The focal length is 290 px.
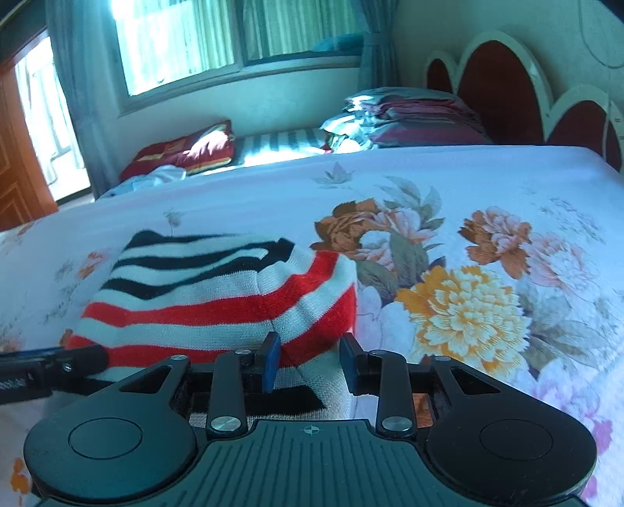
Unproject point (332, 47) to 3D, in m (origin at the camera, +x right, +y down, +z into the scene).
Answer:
(0.143, -1.551, 1.595)

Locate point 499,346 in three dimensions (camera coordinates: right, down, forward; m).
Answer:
(0.141, 0.058, 0.181)

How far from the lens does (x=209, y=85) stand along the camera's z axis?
1.439 meters

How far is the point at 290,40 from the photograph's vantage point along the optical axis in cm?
154.1

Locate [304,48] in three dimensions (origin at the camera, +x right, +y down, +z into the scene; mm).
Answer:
(-53, -1550, 1606)

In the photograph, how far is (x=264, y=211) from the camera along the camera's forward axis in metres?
0.352

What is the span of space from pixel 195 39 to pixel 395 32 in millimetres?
1244

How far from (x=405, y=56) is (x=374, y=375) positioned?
1.936m

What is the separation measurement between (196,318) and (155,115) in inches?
74.00

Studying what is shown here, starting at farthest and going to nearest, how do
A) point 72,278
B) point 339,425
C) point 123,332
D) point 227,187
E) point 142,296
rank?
1. point 227,187
2. point 72,278
3. point 142,296
4. point 123,332
5. point 339,425

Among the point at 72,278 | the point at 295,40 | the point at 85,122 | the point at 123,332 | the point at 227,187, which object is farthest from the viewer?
the point at 295,40

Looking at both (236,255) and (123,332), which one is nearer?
(123,332)

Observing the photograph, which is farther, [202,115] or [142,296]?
[202,115]

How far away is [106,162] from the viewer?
1494 millimetres

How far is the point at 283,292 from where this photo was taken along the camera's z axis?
18.5 centimetres

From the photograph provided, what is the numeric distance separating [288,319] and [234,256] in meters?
0.084

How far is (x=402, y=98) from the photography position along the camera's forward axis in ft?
2.812

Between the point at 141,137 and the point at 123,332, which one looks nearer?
the point at 123,332

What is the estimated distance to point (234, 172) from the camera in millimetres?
451

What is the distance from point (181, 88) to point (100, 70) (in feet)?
2.131

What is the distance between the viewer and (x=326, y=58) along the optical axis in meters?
1.431

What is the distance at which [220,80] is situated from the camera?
1437mm

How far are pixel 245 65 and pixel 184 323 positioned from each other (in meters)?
1.840
